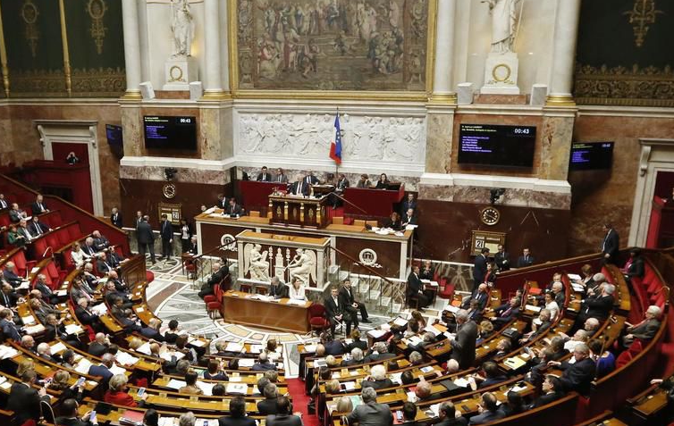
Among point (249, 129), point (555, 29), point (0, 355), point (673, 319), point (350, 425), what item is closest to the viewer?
point (350, 425)

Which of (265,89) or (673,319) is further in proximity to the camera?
(265,89)

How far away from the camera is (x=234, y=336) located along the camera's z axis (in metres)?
13.1

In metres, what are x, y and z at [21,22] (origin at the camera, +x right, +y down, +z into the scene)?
(-11.67, -7.02, 20.93)

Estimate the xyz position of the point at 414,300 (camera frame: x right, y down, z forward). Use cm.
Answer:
(189, 220, 1481)

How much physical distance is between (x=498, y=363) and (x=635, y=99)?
10924 millimetres

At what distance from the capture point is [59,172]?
20.9 meters

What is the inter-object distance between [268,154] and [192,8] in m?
5.57

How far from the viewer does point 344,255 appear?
16.4 m

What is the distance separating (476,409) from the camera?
7.40 m

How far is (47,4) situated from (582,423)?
70.3 feet

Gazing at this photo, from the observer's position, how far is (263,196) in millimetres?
18668

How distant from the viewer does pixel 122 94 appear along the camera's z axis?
66.3 feet

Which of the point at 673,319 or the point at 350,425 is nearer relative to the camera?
the point at 350,425

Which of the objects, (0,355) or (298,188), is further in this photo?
(298,188)

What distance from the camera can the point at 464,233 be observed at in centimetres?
1729

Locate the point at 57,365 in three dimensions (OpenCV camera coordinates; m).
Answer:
(-4.13, 2.26, 8.29)

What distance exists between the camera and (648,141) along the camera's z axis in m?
16.5

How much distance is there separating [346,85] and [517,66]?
16.3 feet

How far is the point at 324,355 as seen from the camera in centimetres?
1062

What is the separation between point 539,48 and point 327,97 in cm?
621

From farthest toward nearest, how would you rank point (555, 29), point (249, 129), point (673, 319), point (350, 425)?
point (249, 129) > point (555, 29) > point (673, 319) > point (350, 425)

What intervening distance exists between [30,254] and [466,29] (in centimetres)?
1346
